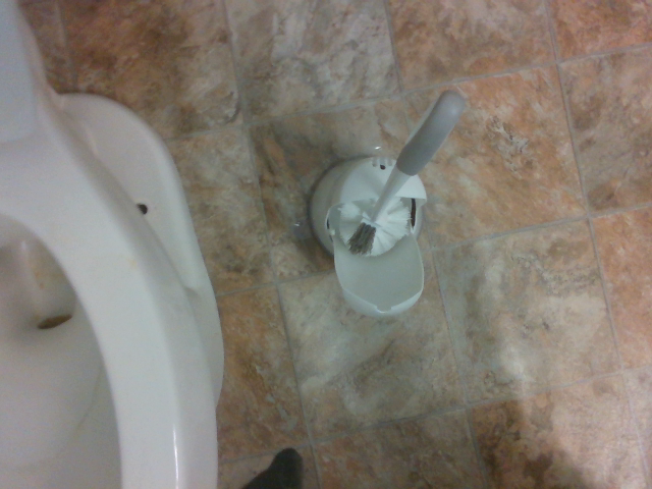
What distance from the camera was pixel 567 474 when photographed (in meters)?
0.763

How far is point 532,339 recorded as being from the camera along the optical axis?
0.768 meters

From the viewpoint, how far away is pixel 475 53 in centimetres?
77.8

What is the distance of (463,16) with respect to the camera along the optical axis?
780 millimetres

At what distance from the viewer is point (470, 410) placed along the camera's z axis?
763mm

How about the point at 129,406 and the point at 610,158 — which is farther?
the point at 610,158

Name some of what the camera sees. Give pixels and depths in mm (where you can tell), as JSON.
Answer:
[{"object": "toilet brush", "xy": [398, 178]}, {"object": "small white brush holder", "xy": [380, 279], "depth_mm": 638}, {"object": "stone-patterned tile floor", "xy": [509, 305], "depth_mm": 768}]

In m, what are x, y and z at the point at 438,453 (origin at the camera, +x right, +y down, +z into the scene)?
(0.136, 0.264, 0.761)

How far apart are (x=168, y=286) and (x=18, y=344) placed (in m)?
0.283

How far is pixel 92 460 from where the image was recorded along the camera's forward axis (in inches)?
20.70

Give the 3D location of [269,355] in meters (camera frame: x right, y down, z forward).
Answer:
(-0.071, 0.144, 0.759)

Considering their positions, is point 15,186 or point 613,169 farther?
point 613,169

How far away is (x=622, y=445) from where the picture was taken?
0.766 meters

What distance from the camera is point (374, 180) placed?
59.0 centimetres

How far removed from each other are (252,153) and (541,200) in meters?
0.365

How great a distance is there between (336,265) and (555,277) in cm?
30.6

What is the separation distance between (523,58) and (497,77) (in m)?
0.040

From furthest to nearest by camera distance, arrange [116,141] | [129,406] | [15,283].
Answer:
[116,141] → [15,283] → [129,406]
